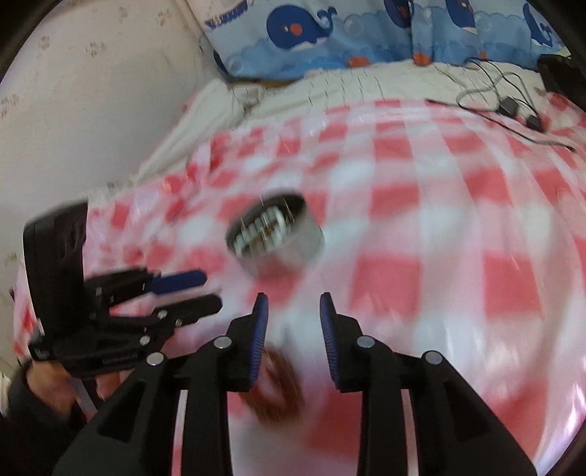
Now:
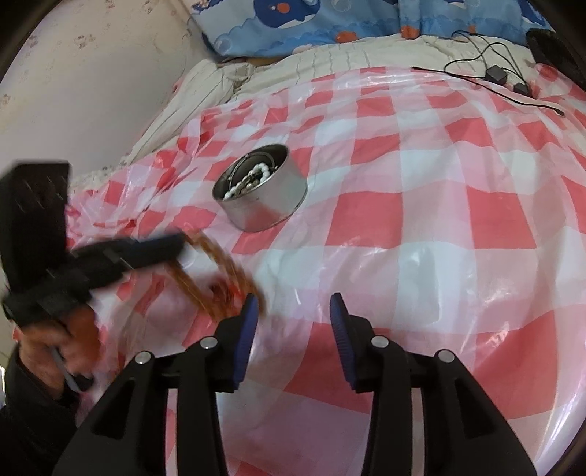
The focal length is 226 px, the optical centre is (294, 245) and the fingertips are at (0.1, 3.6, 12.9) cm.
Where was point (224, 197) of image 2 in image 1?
[237, 243]
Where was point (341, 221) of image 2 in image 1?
[360, 286]
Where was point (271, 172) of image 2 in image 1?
[287, 223]
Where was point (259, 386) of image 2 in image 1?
[277, 436]
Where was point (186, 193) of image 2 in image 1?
[197, 232]
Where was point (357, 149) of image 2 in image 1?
[375, 199]
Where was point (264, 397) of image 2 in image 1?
[282, 448]
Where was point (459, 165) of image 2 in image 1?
[477, 225]
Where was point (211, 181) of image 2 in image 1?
[223, 224]
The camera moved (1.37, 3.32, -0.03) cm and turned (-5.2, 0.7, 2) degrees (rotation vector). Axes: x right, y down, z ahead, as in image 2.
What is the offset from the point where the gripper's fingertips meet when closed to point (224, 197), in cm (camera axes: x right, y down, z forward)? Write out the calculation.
In image 1: (237, 243)
Lens distortion: too large to triangulate
Depth by eye ≈ 24.7 cm
Right of the camera ≈ -8.0 cm
Down from the camera ≈ -5.5 cm
Offset = (right, down, depth) − fingertips = (-8.0, -5.5, 24.7) − (0.1, 3.6, 12.9) = (-8.1, -9.1, 11.8) cm
If I closed now, would that point be between the fingertips? no
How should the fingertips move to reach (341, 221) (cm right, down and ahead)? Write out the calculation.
In image 1: (360, 286)
Lens distortion: small
Corrected for the turn = (360, 286) rotated by (5.2, -0.7, -2) degrees = (357, 263)
Parallax in y = 263 − 221 = 42 px
Pixels from centre = 263 − 245 = 18 px
Depth = (focal length × move down − pixels from centre × move ahead) / parallax = (226 × 3.32 − 18 × (-0.03)) / 42 = (750.32 − (-0.54)) / 42 = 750.86 / 42 = 17.9 cm
Right of the camera = (x − centre x) × depth / focal length = (341 − 294) × 17.9 / 226 = 3.7 cm
Down from the camera = (y − centre y) × depth / focal length = (221 − 245) × 17.9 / 226 = -1.9 cm
Offset = (right, down, depth) − fingertips = (3.7, -1.9, 17.9) − (0.1, 3.6, 12.9) = (3.6, -5.5, 5.0) cm
If I closed now, would that point be between the fingertips? no
